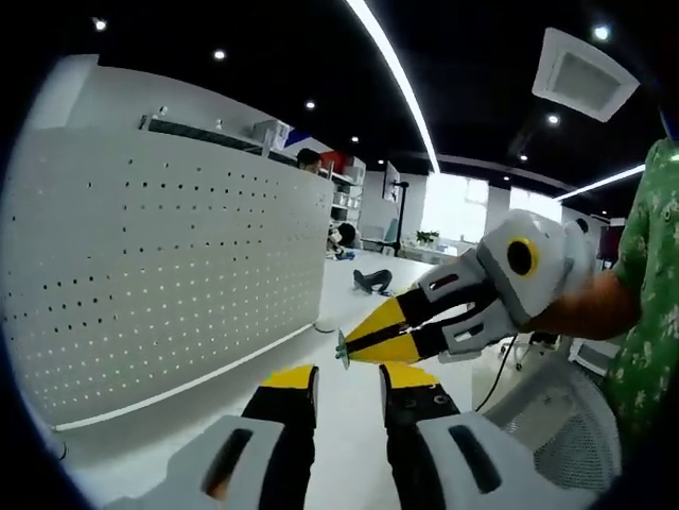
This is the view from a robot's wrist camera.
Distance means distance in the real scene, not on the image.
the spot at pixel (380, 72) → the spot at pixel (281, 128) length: 5.0 ft
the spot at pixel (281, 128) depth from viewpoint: 8.4 ft
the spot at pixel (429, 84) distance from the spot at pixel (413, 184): 11.5 ft
